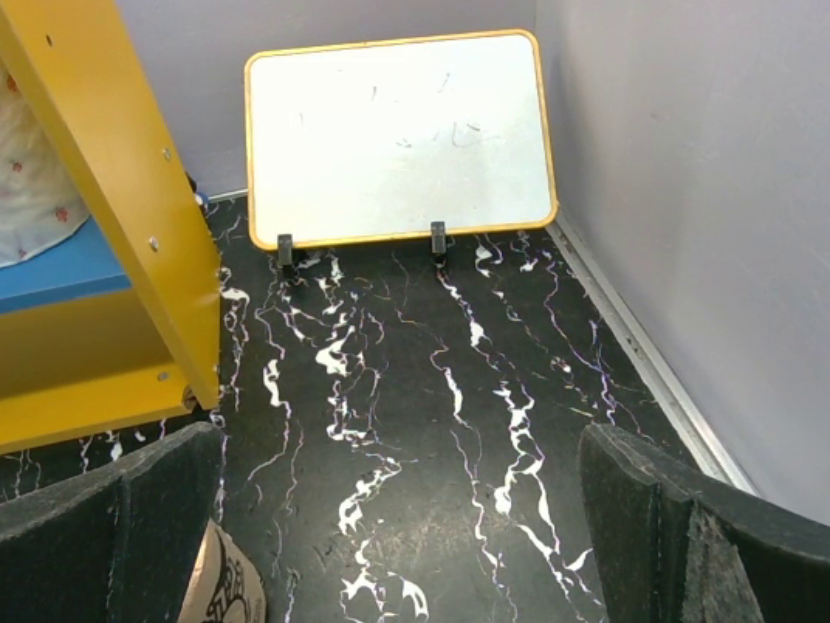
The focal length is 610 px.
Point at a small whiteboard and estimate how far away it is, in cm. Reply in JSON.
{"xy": [380, 138], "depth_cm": 60.0}
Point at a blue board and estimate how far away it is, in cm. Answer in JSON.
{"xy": [81, 267], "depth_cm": 39.3}
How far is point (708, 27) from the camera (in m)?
0.384
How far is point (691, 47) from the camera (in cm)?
40.5
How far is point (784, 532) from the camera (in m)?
0.079
